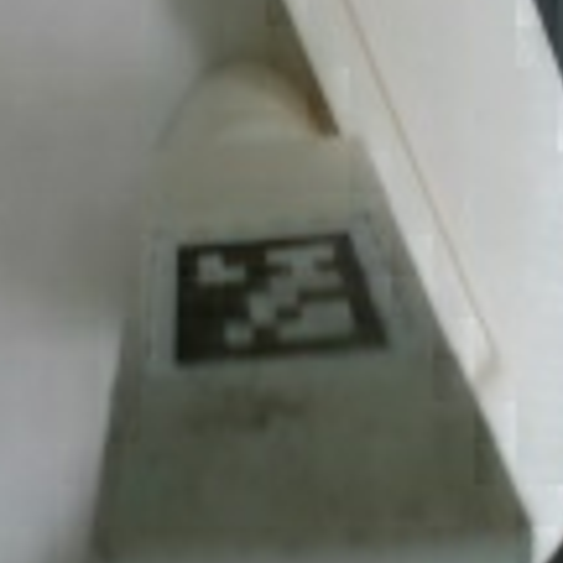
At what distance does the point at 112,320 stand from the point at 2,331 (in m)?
0.019

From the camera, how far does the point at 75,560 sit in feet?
0.488

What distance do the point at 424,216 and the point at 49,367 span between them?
6.7 centimetres

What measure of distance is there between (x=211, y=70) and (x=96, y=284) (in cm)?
2.9

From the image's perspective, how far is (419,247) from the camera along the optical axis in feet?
0.397

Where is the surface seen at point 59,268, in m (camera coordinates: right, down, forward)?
(-0.038, -0.001, 0.140)

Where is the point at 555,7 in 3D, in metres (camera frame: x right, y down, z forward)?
(0.048, -0.027, 0.147)

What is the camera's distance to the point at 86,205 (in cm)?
13.9

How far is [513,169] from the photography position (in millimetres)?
121

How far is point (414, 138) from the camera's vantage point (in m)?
0.118

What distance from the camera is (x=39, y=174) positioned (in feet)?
0.449

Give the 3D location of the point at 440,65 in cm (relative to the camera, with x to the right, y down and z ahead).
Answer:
(2.2, -1.7, 11.7)

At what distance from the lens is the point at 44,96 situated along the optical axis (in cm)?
13.5

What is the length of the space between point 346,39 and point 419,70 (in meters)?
0.011

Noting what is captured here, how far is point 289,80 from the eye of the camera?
130 mm

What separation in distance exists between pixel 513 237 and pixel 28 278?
3.12 inches

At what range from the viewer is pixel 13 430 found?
0.471ft

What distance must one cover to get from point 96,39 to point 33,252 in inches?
0.93
